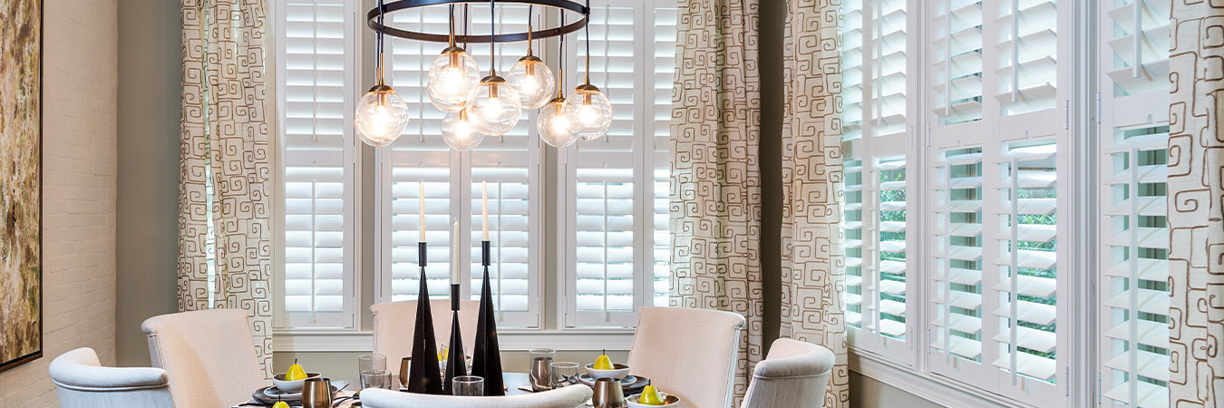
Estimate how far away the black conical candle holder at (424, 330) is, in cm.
217.4
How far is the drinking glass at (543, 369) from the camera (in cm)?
246.5
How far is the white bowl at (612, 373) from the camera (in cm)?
249.2
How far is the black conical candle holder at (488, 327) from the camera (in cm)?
214.1
